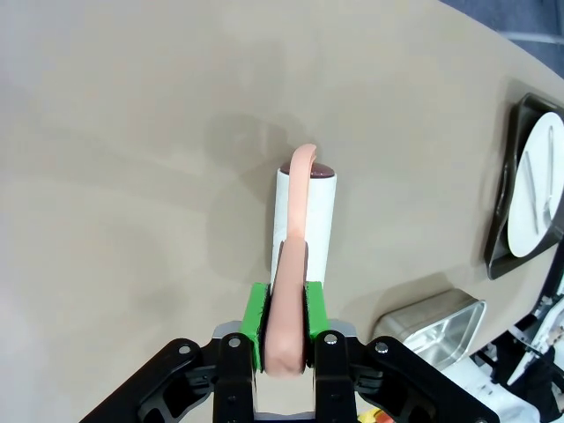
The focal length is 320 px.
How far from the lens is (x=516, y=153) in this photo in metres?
0.34

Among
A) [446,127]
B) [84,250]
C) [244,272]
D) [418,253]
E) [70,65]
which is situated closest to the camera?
[70,65]

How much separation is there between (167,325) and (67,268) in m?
0.10

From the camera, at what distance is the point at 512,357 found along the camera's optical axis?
1.70m

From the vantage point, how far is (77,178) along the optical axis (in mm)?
189

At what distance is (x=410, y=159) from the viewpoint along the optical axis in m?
0.30

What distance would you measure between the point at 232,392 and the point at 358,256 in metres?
0.25

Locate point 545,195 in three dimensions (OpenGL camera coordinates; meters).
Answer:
(0.487, 0.040, -0.445)

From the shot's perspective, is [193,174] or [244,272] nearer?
[193,174]

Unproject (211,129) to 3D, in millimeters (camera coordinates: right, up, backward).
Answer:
(-49, 62, -216)

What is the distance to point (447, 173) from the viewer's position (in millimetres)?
327

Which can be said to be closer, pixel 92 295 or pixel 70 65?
pixel 70 65

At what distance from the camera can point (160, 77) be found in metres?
0.19

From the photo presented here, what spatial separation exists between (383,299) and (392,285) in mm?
19

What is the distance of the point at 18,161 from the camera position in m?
0.17

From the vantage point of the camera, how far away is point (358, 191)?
28.5cm

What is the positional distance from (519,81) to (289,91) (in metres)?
0.36

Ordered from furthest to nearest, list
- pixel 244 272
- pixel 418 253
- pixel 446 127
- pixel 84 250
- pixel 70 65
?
1. pixel 418 253
2. pixel 446 127
3. pixel 244 272
4. pixel 84 250
5. pixel 70 65

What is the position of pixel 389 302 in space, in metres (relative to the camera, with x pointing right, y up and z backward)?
(0.133, -0.105, -0.366)

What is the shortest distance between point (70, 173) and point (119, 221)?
0.166ft

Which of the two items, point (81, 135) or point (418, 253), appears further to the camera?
point (418, 253)

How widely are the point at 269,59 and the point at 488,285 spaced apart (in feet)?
1.69

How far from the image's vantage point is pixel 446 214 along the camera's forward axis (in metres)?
0.35
